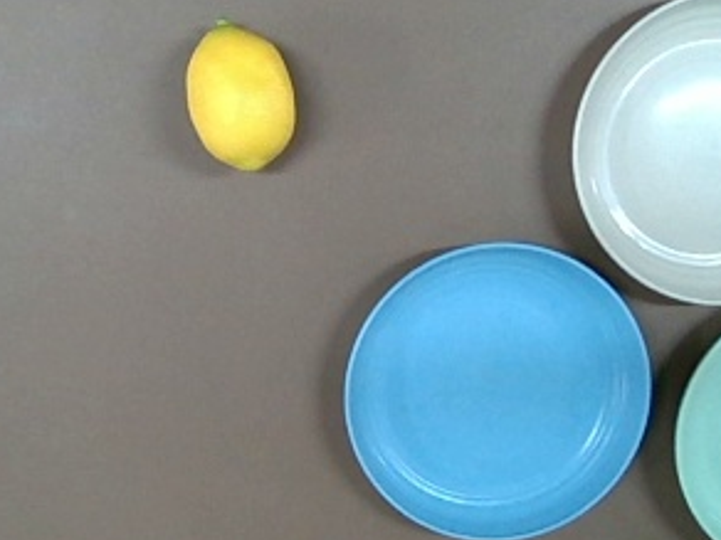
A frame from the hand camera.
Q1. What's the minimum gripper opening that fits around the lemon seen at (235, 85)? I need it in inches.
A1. 2.4

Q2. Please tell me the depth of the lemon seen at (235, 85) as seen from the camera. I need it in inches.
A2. 21.9

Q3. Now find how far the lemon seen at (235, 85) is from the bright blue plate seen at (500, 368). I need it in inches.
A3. 10.1

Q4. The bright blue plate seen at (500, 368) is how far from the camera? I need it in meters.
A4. 0.631

